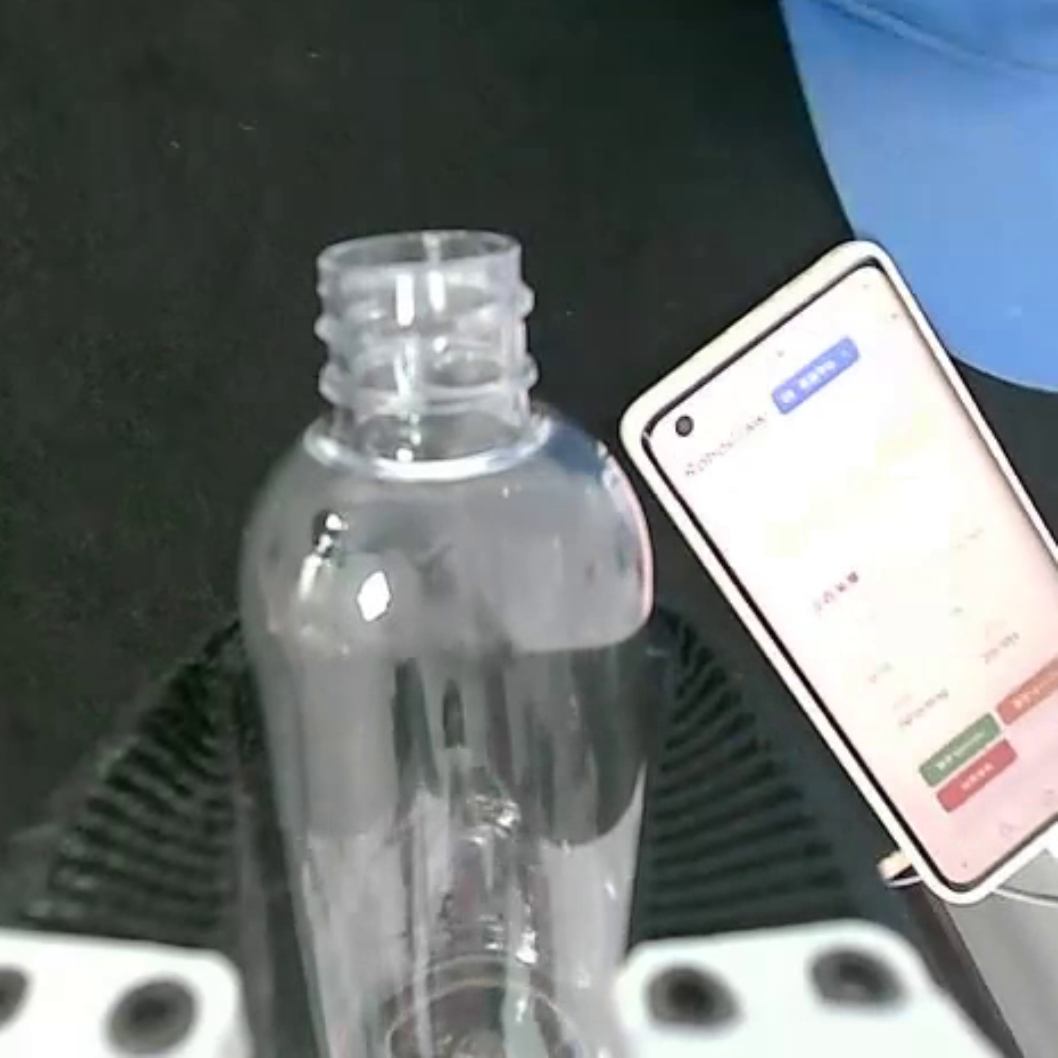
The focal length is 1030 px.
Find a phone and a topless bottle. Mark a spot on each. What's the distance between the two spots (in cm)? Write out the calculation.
Phone: at (888, 581), depth: about 25.4 cm
Topless bottle: at (444, 604), depth: about 11.0 cm
Gap across the image: about 10.2 cm
Depth gap = 25.4 - 11.0 = 14.4 cm
Total distance = sqrt(gap across the image^2 + depth gap^2) = sqrt(10.2^2 + 14.4^2) = 17.6 cm
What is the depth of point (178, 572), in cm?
23.0
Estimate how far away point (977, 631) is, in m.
0.26
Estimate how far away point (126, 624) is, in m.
0.23
